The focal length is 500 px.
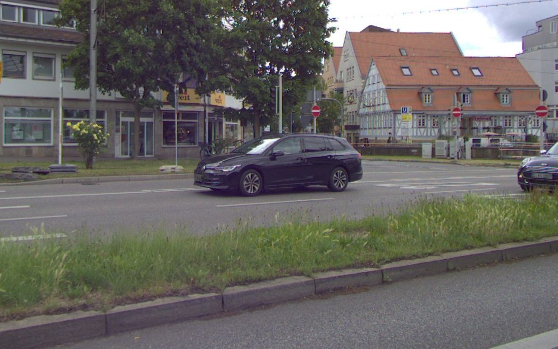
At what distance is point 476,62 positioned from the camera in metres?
65.7

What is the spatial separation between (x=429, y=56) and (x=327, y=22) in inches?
1609

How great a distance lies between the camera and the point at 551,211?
8443 millimetres

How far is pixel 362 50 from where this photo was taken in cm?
7544

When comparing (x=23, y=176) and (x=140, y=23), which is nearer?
(x=23, y=176)

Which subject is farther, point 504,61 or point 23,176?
point 504,61

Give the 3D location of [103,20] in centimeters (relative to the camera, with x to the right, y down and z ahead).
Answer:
(-826, -699, 2227)

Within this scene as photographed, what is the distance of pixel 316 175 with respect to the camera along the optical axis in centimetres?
1284

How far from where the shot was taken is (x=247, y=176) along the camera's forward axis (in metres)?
11.8

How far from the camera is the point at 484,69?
2558 inches

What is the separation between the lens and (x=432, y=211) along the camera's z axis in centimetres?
734

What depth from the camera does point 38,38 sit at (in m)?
25.5

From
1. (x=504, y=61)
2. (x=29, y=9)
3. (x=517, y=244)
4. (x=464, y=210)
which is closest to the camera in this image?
(x=517, y=244)

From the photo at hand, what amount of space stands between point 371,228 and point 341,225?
37 centimetres

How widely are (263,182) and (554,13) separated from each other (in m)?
77.5

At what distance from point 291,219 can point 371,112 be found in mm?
61170

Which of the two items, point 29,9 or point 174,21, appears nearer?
point 174,21

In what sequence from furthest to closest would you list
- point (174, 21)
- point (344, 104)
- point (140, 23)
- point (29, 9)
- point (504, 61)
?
point (344, 104)
point (504, 61)
point (29, 9)
point (140, 23)
point (174, 21)

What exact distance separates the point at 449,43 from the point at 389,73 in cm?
2171

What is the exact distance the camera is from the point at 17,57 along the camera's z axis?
90.1ft

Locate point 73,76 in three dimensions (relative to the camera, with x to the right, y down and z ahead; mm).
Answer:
(-9848, -4479, 22616)

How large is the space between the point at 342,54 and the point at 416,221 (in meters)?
74.9

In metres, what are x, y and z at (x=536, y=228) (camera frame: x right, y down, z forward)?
(3.40, 0.67, 7.45)
